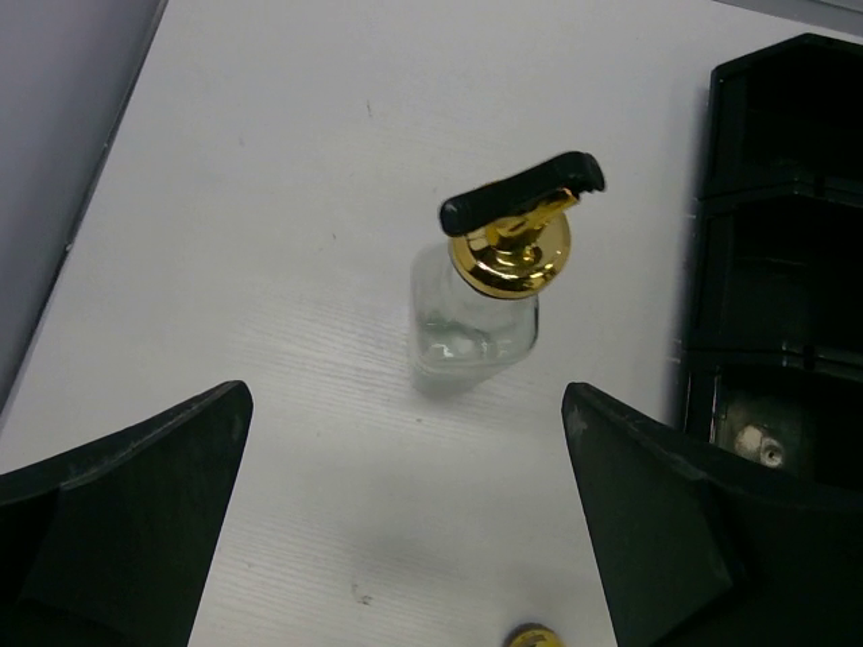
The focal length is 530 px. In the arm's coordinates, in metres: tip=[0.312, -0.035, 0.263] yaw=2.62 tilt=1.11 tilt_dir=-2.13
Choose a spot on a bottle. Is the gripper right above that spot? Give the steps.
Bottle: pixel (478, 282)
Going straight down, the gripper lands at: (394, 429)
Offset right in the picture ≈ 0.020 m
Offset up in the picture ≈ 0.031 m
Picture right, in the arm's axes = (cos(yaw), sin(yaw)) = (cos(2.62), sin(2.62)) = (-0.867, 0.498)
Picture up, in the arm's axes = (-sin(yaw), cos(yaw)) = (-0.498, -0.867)
Move = offset right · picture right + offset up · picture up = 0.020 · (-0.867, 0.498) + 0.031 · (-0.498, -0.867) = (-0.033, -0.017) m
New position = tip + move = (0.312, -0.035) + (-0.033, -0.017) = (0.279, -0.052) m
Length of the move = √((-0.033)² + (-0.017)²) = 0.037 m
Lined up (within 0.02 m)? 0.037 ≥ 0.02, so no
